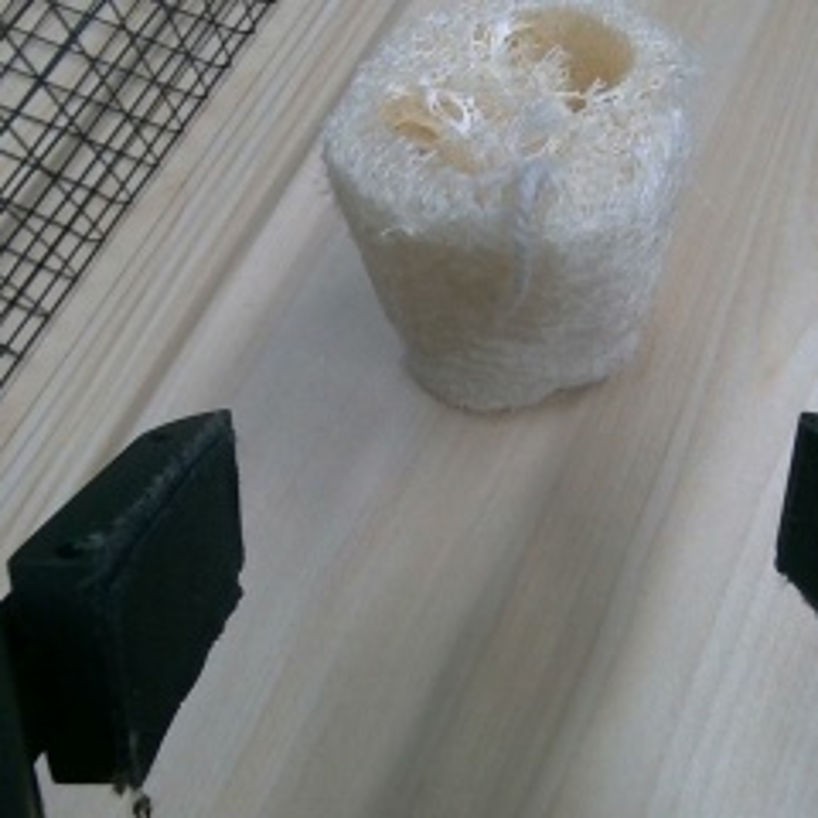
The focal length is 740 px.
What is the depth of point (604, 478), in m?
0.179
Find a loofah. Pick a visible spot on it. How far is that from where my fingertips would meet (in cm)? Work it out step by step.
Where the fingertips would meet: pixel (509, 458), depth ~ 11.4 cm
Loofah: pixel (509, 120), depth ~ 11.8 cm
Ahead = object depth - fingertip depth = 11.8 - 11.4 = 0.4 cm
Right of the fingertips ~ 0.0 cm
Down from the fingertips ~ -5.3 cm
Straight-line distance = sqrt(ahead**2 + right**2 + down**2) = sqrt(0.4**2 + 0.0**2 + (-5.3)**2) = 5.3 cm
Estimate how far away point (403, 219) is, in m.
0.112
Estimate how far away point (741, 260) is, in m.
0.195
